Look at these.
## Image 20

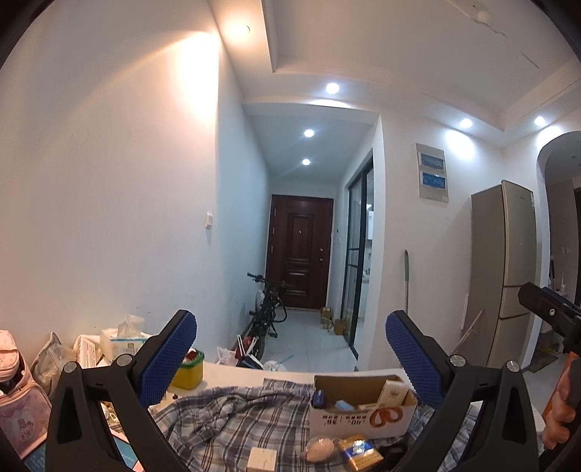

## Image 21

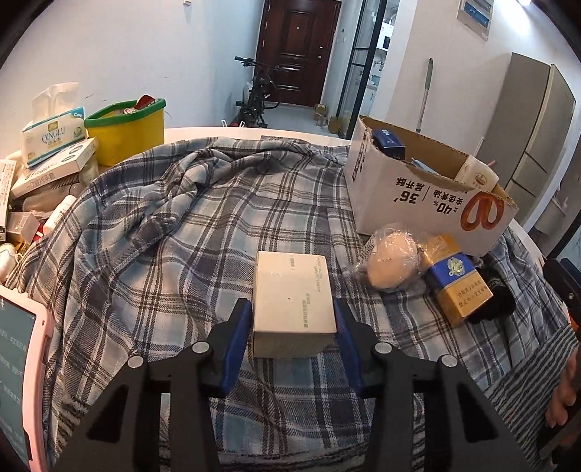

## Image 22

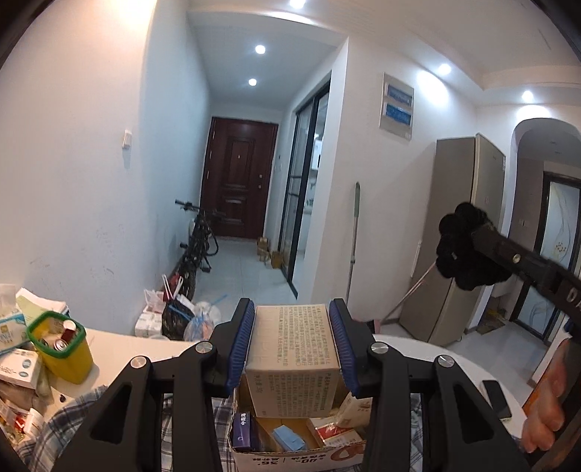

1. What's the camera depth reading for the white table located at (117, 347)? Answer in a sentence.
Relative to the camera, the white table located at (117, 347) sits at a depth of 34 centimetres.
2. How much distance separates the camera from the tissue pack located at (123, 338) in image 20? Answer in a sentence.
The tissue pack located at (123, 338) in image 20 lies at roughly 41 centimetres from the camera.
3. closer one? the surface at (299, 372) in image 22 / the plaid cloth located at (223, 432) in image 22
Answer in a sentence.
Of the surface at (299, 372) in image 22 and the plaid cloth located at (223, 432) in image 22, nearest the camera position is the surface at (299, 372) in image 22.
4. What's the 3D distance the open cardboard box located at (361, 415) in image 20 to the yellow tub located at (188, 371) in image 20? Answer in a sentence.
The estimated distance from the yellow tub located at (188, 371) in image 20 to the open cardboard box located at (361, 415) in image 20 is 41 centimetres.
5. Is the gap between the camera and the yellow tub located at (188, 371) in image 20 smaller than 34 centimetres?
No
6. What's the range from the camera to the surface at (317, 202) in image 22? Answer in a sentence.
The surface at (317, 202) in image 22 is at a depth of 169 centimetres.
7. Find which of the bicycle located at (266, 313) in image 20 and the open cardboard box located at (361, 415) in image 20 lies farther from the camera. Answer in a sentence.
Between the open cardboard box located at (361, 415) in image 20 and the bicycle located at (266, 313) in image 20, the one that lies farther from the camera is the bicycle.
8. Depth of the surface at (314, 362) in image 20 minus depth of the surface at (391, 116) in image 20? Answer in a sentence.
Depth-wise, the surface at (314, 362) in image 20 exceeds the surface at (391, 116) in image 20 by 38 centimetres.
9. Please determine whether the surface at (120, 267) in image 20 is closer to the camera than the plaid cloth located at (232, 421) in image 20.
No
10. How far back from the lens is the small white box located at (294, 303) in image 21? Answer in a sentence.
The scene depth at the small white box located at (294, 303) in image 21 is 11 centimetres.
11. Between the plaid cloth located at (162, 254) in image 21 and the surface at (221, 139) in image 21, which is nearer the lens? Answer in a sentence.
Comparing the surface at (221, 139) in image 21 and the plaid cloth located at (162, 254) in image 21, the smaller distance from the camera belongs to the plaid cloth located at (162, 254) in image 21.
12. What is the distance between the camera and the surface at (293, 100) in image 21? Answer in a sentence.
From the lens, the surface at (293, 100) in image 21 is about 352 centimetres away.
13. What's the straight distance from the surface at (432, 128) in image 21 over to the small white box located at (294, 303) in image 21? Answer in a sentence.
The surface at (432, 128) in image 21 and the small white box located at (294, 303) in image 21 sit about 176 centimetres from each other.
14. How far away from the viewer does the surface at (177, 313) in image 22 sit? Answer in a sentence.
The depth of the surface at (177, 313) in image 22 is 125 centimetres.
